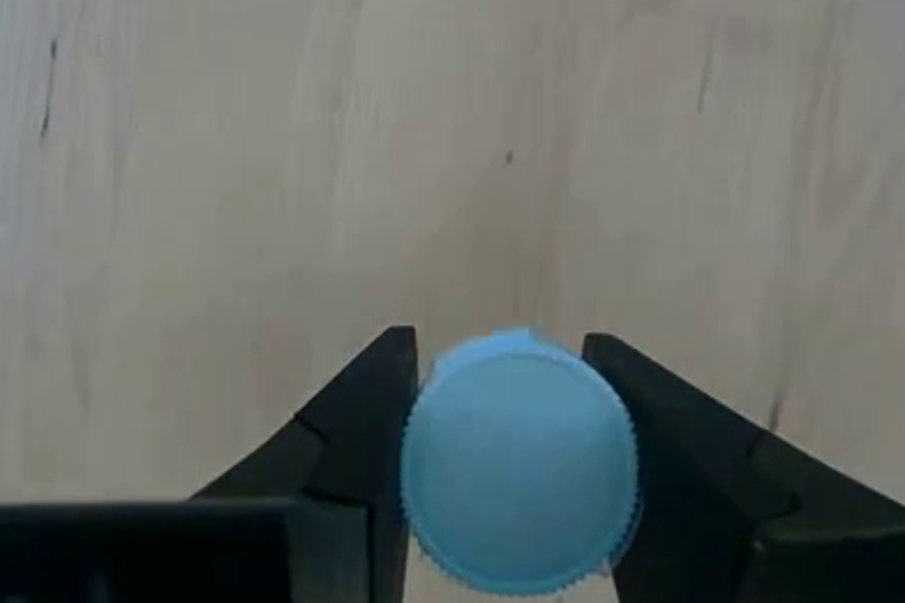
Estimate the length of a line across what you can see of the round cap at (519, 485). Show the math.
Actual size: about 2.8 cm
Opposite edges: (519, 331), (519, 592)
Apparent size = 592 - 331 = 261 px
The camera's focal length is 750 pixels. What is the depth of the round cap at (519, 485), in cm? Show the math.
Depth = focal length * actual size / apparent size = 750 * 2.8 / 261 = 8.0 cm
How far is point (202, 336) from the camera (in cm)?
16.3
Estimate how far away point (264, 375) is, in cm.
16.2
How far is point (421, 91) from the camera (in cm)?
16.1
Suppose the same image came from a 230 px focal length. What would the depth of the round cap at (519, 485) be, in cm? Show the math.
Depth = focal length * actual size / apparent size = 230 * 2.8 / 261 = 2.5 cm
